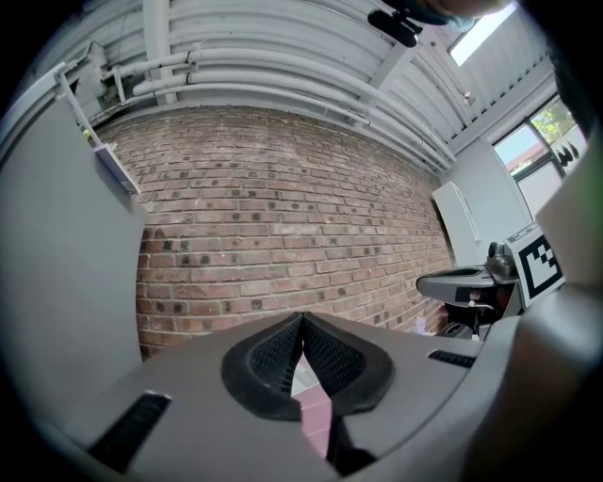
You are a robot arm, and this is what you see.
How do point (346, 247) and point (239, 250) compare, which is closer to the camera?
(A) point (239, 250)
(B) point (346, 247)
Answer:
A
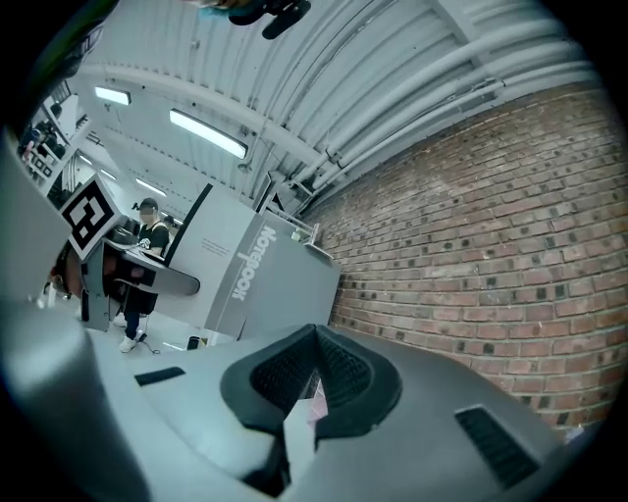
How do point (262, 338) and point (351, 121) compare, which is closer to the camera?
(A) point (351, 121)
(B) point (262, 338)
Answer:
B
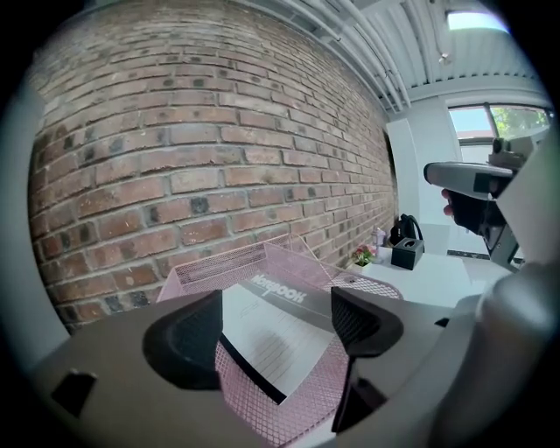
How do point (334, 182) and point (217, 313) compare, which is closer to the camera?
(A) point (217, 313)
(B) point (334, 182)
Answer:
A
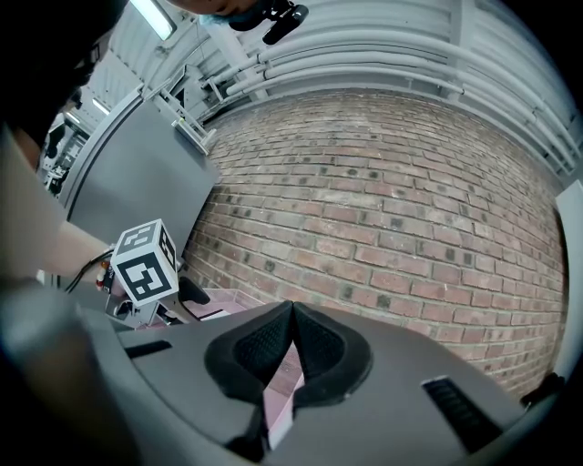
How do point (344, 296) and point (255, 155) compare, which is closer to the camera?
(A) point (344, 296)
(B) point (255, 155)
Answer:
A
